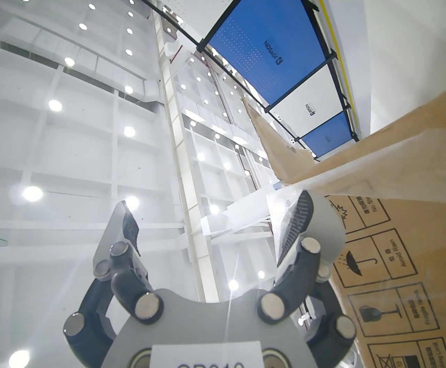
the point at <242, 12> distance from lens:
1.69 meters.
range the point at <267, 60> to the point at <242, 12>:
0.60 meters.
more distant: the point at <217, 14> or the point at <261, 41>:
The point at <261, 41>.
